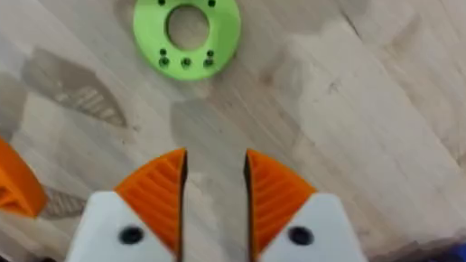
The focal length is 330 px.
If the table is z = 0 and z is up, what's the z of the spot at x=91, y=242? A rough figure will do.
9 inches
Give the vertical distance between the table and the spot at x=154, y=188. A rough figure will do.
7 inches
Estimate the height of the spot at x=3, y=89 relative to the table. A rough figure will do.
0 inches
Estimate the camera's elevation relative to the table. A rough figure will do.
12 inches
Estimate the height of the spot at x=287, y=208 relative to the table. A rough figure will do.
8 inches
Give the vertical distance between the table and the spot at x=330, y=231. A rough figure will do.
8 inches
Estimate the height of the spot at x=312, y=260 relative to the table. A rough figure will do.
9 inches
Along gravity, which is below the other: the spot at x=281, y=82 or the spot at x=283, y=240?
The spot at x=281, y=82
